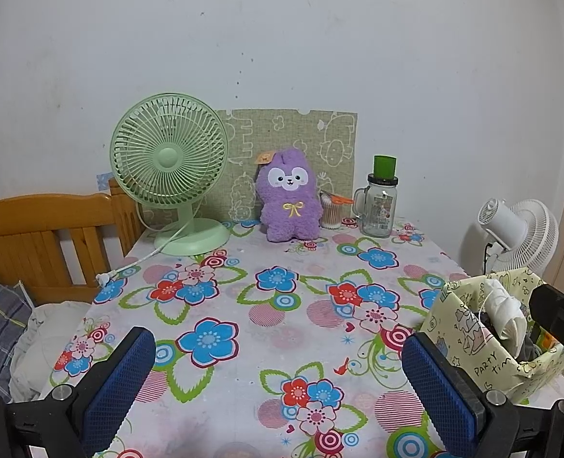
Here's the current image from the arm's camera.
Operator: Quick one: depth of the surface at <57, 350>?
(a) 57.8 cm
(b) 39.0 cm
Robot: (b) 39.0 cm
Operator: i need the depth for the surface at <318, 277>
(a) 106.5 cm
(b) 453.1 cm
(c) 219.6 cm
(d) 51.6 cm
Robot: (d) 51.6 cm
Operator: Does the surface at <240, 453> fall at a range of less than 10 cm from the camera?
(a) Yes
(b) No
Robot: (b) No
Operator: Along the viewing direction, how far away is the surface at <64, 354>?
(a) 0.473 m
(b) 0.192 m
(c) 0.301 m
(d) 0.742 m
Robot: (c) 0.301 m
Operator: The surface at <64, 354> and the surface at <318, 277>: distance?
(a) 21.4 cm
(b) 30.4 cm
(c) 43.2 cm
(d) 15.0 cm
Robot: (c) 43.2 cm
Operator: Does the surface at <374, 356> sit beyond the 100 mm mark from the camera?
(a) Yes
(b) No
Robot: (a) Yes
